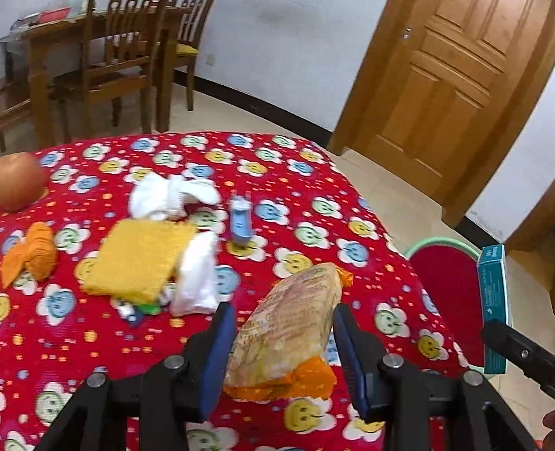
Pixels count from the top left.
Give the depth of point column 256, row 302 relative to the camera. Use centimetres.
21.8 cm
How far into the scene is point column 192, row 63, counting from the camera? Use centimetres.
144.8 cm
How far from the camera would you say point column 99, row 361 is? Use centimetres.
14.8 cm
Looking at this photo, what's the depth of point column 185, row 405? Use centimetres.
5.9 cm
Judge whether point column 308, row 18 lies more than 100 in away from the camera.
no
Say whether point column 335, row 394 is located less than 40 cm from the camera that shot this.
yes
